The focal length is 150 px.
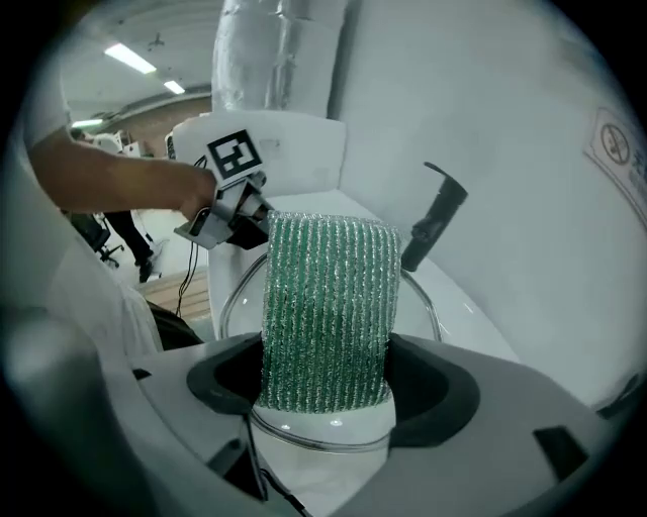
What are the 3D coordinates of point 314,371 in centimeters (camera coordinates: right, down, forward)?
(-0.6, 5.9, 6.9)

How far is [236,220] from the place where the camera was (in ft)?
0.623

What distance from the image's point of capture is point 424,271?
0.294 m

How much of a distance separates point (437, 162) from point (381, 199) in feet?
0.597

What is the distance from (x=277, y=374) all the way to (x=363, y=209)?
1.446 ft

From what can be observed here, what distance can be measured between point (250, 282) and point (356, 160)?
479mm

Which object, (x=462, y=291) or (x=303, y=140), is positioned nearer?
(x=462, y=291)

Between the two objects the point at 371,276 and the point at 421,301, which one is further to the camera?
the point at 421,301

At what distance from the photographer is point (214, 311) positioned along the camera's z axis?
0.172m

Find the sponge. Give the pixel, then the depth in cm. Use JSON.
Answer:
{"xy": [329, 304], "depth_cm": 7.4}

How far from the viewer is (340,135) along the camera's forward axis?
426 millimetres

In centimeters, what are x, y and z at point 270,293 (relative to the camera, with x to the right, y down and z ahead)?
(-2.7, 1.7, 7.2)

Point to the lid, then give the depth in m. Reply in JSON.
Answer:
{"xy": [235, 294], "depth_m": 0.184}

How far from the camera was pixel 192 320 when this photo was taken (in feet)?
2.949

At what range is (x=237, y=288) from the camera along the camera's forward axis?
190 mm

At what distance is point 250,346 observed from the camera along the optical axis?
63mm

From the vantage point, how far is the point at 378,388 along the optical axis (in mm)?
70

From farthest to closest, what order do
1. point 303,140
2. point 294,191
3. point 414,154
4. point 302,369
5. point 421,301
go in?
point 294,191, point 303,140, point 414,154, point 421,301, point 302,369

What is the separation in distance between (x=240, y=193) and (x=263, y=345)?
166mm
